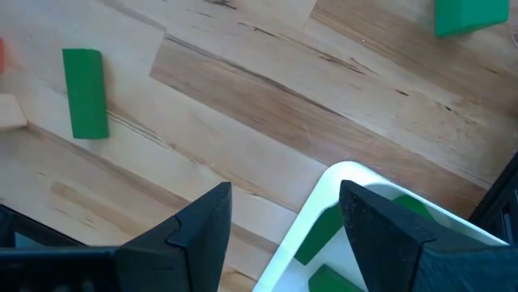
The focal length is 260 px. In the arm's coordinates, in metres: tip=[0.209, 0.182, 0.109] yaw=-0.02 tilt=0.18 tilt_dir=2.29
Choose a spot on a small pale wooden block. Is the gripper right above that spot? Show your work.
Small pale wooden block: pixel (13, 121)
Spot straight below the gripper: (293, 136)
Offset right in the picture ≈ -0.249 m
Offset up in the picture ≈ 0.012 m
Picture right, in the arm's axes = (cos(yaw), sin(yaw)) = (cos(-0.02), sin(-0.02)) = (1.000, -0.020)
Picture up, in the arm's axes = (-sin(yaw), cos(yaw)) = (0.020, 1.000)
Move = offset right × picture right + offset up × picture up = -0.249 × (1.000, -0.020) + 0.012 × (0.020, 1.000) = (-0.249, 0.017) m
New position = tip + move = (0.209, 0.182) + (-0.249, 0.017) = (-0.040, 0.199) m
Distance to move = √((-0.249)² + 0.017²) = 0.250 m
Lined up (within 0.02 m)? 0.250 ≥ 0.02, so no
